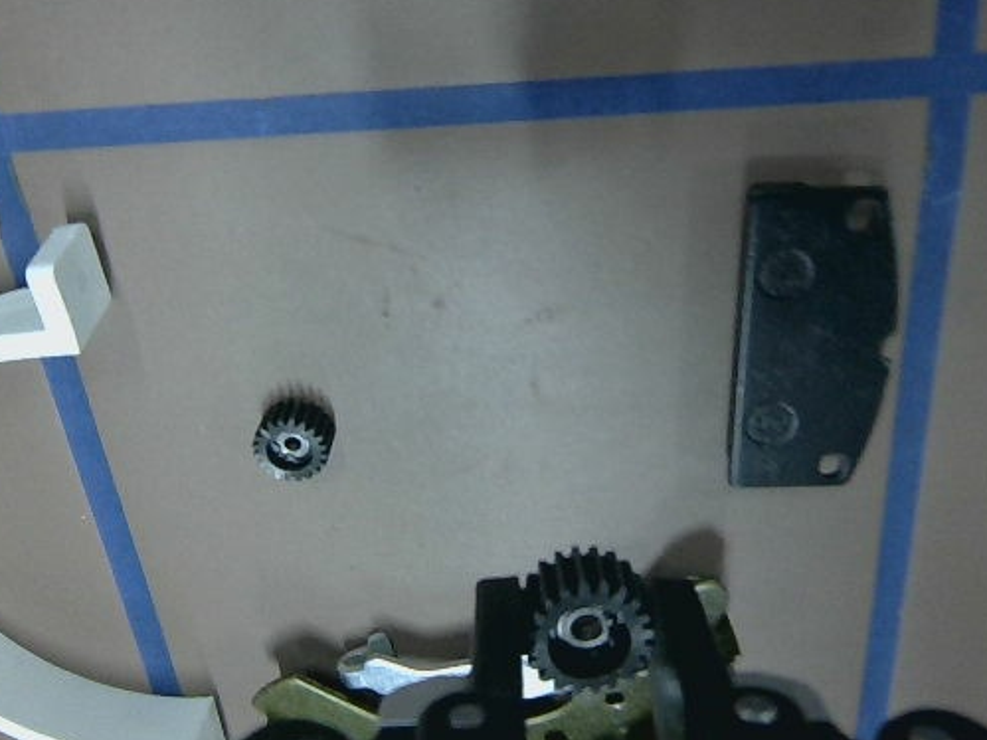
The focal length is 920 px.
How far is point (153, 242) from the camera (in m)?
0.244
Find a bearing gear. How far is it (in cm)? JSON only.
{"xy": [590, 610], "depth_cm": 14.8}
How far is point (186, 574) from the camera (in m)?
0.294
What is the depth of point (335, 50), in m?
0.221
